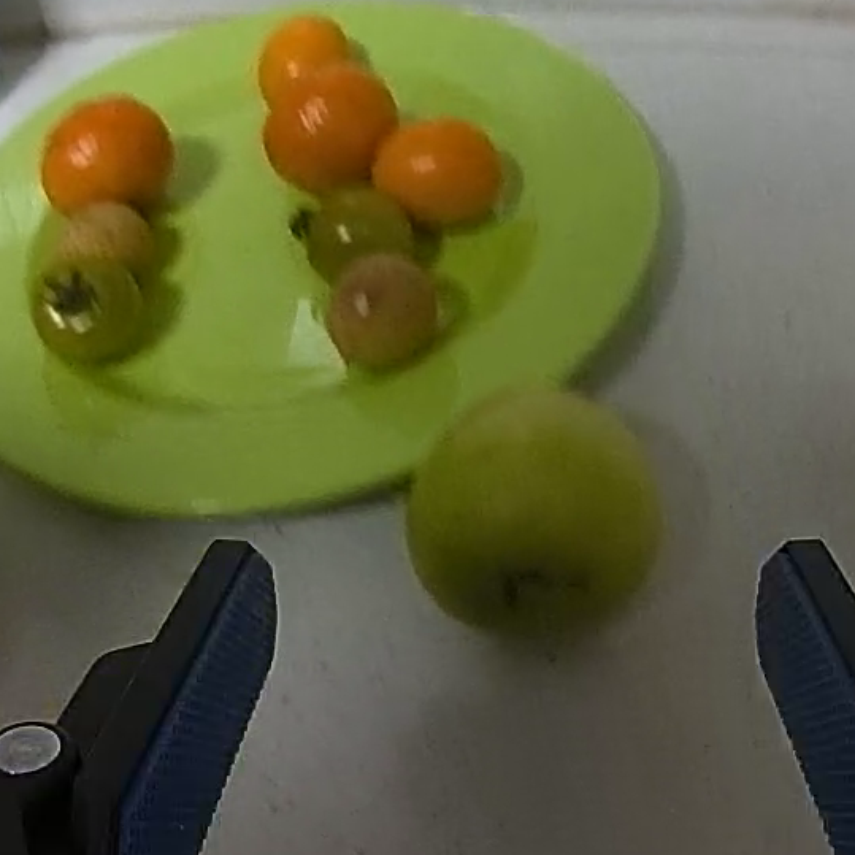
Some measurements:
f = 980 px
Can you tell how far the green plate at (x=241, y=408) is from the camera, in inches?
That's 9.2 inches.
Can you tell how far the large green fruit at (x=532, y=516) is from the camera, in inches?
That's 6.6 inches.
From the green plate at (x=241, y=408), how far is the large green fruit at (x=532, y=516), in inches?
Around 3.8 inches.
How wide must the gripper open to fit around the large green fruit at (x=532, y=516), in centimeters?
About 4.7 centimeters.
